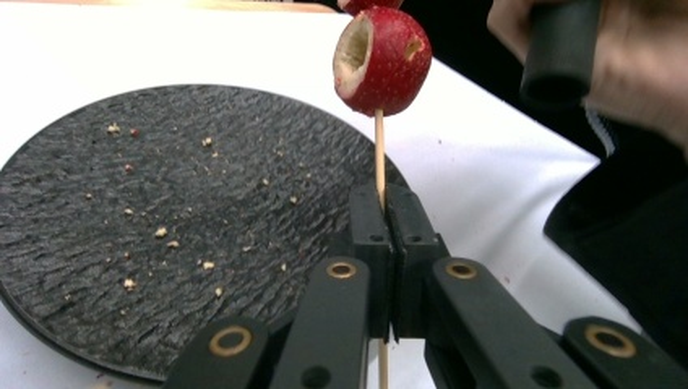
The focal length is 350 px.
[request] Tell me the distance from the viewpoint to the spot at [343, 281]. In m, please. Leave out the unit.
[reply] 0.069
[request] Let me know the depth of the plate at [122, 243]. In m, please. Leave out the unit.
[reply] 0.157
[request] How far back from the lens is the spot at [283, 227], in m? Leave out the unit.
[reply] 0.195
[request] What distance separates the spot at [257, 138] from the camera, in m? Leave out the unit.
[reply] 0.242
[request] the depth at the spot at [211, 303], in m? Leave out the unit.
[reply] 0.150
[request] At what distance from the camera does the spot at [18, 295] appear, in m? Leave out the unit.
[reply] 0.122
